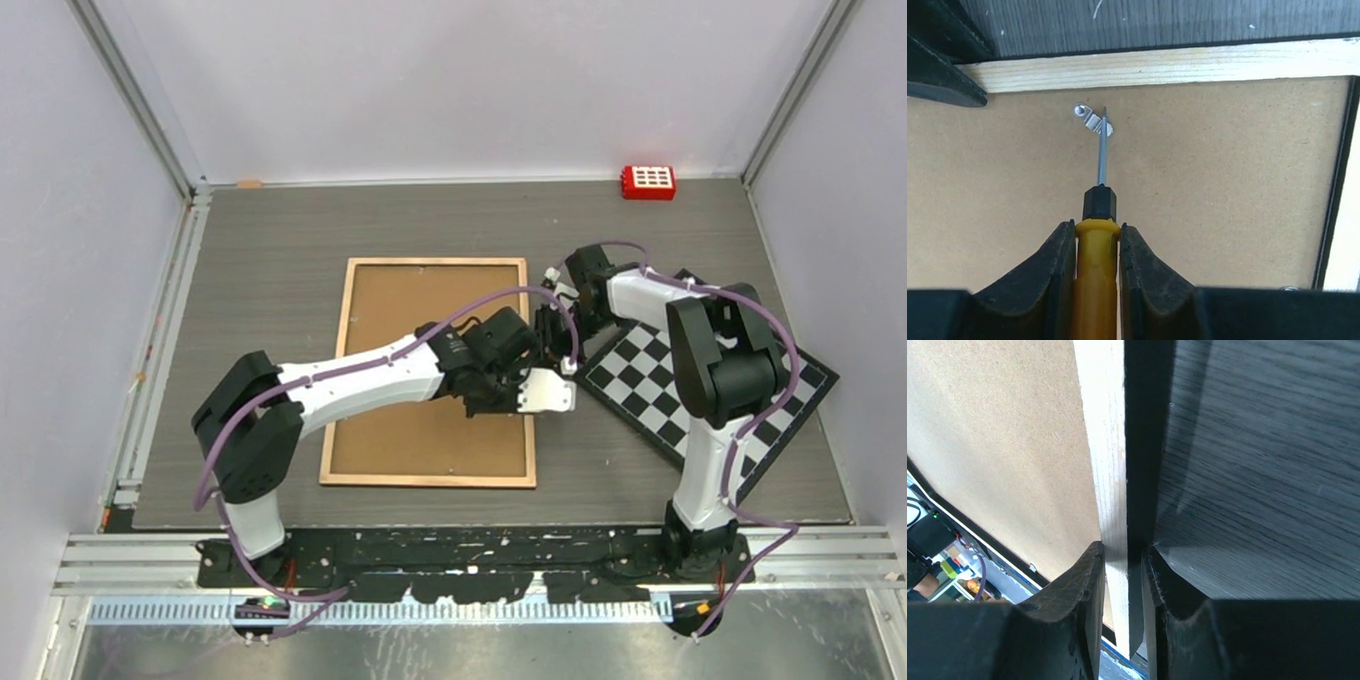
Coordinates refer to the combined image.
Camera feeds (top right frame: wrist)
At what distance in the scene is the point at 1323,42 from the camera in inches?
5.97

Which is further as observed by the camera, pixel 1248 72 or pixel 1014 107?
pixel 1014 107

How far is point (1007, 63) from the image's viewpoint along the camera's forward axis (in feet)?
0.56

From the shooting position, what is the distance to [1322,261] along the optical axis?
0.641ft

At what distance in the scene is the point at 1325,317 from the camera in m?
0.03

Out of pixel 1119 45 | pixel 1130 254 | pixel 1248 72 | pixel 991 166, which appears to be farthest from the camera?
pixel 991 166

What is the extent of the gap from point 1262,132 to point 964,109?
150mm

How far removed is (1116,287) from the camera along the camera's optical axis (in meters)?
0.12

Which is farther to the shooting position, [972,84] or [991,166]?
[991,166]

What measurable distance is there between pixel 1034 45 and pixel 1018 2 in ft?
0.07

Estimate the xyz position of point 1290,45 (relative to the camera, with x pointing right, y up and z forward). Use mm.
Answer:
(62, 49, 153)

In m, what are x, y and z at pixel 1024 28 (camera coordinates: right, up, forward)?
(-0.054, 0.070, 0.182)

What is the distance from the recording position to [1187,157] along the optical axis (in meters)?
0.18

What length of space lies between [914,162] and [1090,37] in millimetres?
126

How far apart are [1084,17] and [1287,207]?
135mm

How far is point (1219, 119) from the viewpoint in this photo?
177 mm

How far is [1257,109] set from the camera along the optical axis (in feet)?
0.57

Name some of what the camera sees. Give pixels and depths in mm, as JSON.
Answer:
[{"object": "small metal clip", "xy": [1091, 119], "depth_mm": 183}, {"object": "yellow-handled screwdriver", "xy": [1098, 261], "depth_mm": 124}]
